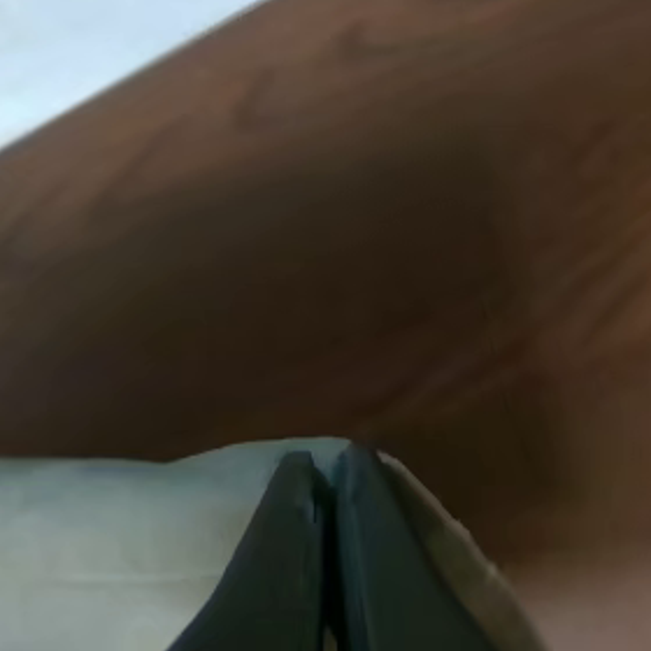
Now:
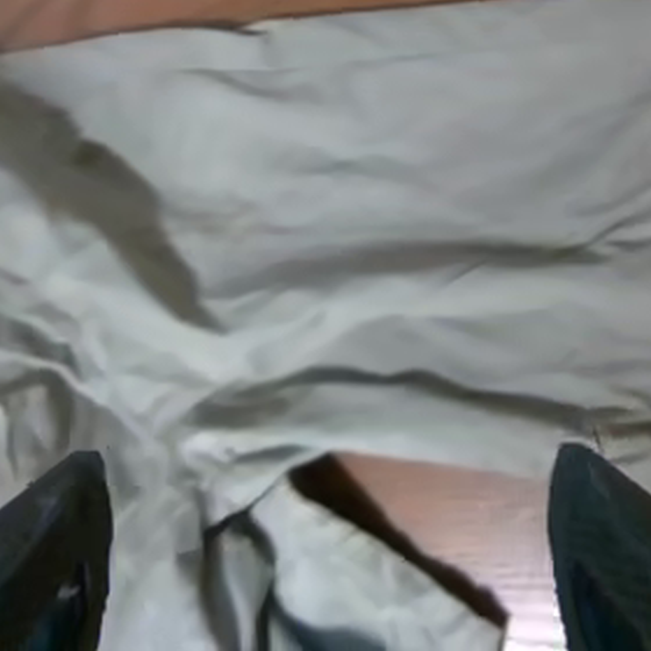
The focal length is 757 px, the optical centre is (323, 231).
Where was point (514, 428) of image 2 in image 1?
hidden
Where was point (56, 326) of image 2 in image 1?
out of view
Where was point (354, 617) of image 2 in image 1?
out of view
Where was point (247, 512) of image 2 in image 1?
out of view
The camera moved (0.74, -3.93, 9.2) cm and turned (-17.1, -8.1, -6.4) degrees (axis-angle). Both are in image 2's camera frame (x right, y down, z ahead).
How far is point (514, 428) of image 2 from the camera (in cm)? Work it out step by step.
In image 1: hidden, so can't triangulate
Depth by eye ≈ 35.6 cm
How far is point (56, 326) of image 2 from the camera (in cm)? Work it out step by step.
In image 1: out of view, so can't triangulate
Depth by eye ≈ 51.0 cm
